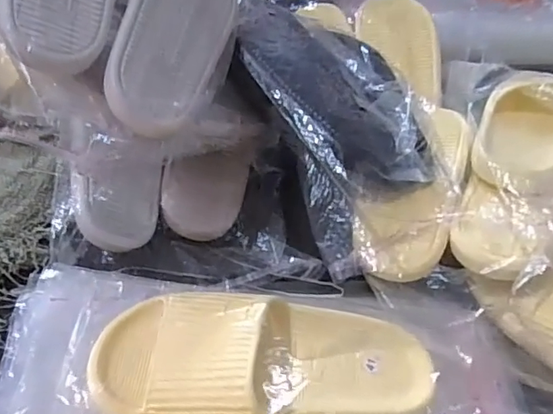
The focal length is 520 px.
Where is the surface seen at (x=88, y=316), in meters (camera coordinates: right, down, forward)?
(-0.154, 0.090, 0.410)

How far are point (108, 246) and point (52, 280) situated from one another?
0.06m

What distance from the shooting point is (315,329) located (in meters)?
0.43

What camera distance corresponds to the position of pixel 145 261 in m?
0.48

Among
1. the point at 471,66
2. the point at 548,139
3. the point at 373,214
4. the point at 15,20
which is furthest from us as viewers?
the point at 471,66

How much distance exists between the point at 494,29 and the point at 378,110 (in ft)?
1.25

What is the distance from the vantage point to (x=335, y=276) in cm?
47.5

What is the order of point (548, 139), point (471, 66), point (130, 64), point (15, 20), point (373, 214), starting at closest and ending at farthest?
point (15, 20) → point (130, 64) → point (373, 214) → point (548, 139) → point (471, 66)

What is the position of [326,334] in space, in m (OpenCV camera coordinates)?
(0.040, 0.103, 0.429)

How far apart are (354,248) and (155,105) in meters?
0.22

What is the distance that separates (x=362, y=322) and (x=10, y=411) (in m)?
0.28

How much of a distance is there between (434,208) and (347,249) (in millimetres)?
111

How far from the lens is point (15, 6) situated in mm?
364

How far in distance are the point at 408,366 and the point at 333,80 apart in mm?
284

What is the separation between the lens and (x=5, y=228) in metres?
0.48

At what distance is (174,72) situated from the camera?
1.414 ft

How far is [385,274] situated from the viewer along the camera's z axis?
0.47 meters

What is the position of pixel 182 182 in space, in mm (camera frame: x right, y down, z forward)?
(-97, -25, 526)

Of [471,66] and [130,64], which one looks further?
[471,66]

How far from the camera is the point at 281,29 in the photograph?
567 mm

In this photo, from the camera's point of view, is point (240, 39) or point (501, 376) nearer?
point (501, 376)

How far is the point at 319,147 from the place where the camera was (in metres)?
0.48

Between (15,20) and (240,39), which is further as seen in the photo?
(240,39)
